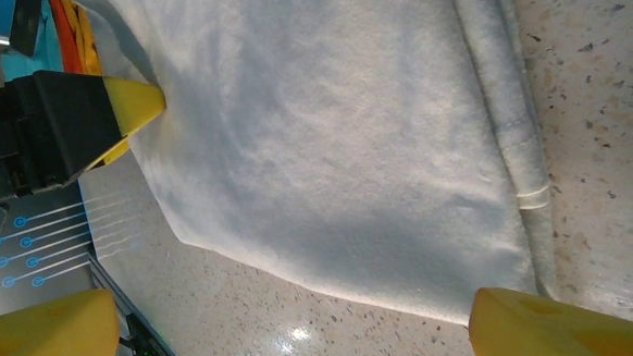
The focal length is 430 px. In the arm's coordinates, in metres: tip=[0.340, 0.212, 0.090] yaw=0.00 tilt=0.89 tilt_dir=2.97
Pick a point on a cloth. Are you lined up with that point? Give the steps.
Cloth: at (344, 145)
Spot straight below the gripper: (460, 215)
Offset right in the picture ≈ -0.044 m
Offset up in the picture ≈ 0.014 m
Picture right, in the arm's axes = (cos(yaw), sin(yaw)) = (cos(0.00), sin(0.00)) = (1.000, 0.000)
Picture up, in the arm's axes = (-sin(yaw), cos(yaw)) = (0.000, 1.000)
Move = offset right × picture right + offset up × picture up = -0.044 × (1.000, 0.000) + 0.014 × (0.000, 1.000) = (-0.044, 0.014) m
Goal = tip + move = (0.340, 0.212) + (-0.044, 0.014) = (0.296, 0.226) m
Length of the move = √((-0.044)² + 0.014²) = 0.046 m
Lined up (within 0.02 m)? 0.046 ≥ 0.02, so no
